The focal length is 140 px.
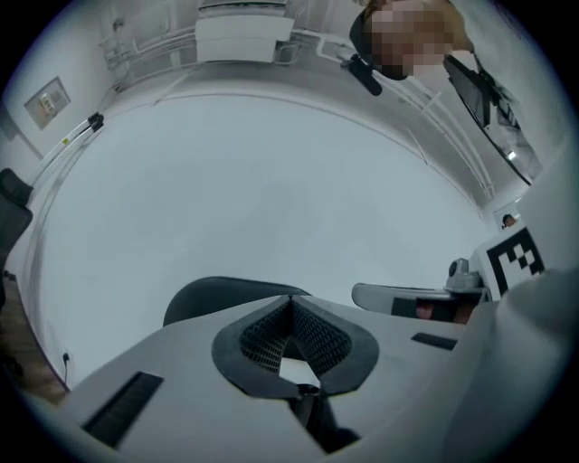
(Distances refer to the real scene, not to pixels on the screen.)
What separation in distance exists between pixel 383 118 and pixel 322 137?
4.344 feet

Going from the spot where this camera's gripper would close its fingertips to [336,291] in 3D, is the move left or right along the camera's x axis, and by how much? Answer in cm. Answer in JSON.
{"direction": "right", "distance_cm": 13.8}

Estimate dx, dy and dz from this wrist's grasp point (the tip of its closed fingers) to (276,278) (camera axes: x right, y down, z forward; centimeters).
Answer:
(-4.4, 8.2, 25.6)

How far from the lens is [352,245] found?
457 millimetres

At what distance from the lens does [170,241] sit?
1.112 ft

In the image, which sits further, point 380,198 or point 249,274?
point 380,198

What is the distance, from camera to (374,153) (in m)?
0.73

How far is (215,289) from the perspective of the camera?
0.31 metres

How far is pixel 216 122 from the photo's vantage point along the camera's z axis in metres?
0.57

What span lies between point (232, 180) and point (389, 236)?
67.0 centimetres

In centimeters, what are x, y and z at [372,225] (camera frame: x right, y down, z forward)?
(34.0, -1.9, 51.1)

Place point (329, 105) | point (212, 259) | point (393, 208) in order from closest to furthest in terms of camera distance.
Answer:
point (212, 259)
point (393, 208)
point (329, 105)

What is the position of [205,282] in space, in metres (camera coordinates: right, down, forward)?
(-0.220, 0.139, 0.315)

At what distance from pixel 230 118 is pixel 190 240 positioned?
2.294 ft

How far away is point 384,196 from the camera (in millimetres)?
592

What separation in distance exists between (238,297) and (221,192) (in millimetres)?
338

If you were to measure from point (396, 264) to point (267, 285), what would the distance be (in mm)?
521

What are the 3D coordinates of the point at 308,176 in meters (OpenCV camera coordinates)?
(0.076, -0.216, 0.528)

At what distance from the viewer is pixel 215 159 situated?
475 mm

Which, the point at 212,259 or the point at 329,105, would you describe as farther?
the point at 329,105

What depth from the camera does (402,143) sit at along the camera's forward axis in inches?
37.36

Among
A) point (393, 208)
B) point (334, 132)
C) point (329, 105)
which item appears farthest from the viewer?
point (329, 105)

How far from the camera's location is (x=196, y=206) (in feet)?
1.29

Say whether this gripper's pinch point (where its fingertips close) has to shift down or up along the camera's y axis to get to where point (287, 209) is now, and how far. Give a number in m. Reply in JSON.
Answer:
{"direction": "up", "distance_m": 0.124}

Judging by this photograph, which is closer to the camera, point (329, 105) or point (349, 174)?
point (349, 174)

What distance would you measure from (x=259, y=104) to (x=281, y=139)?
43.9cm

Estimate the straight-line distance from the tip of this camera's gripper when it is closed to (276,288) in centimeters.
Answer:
26.2
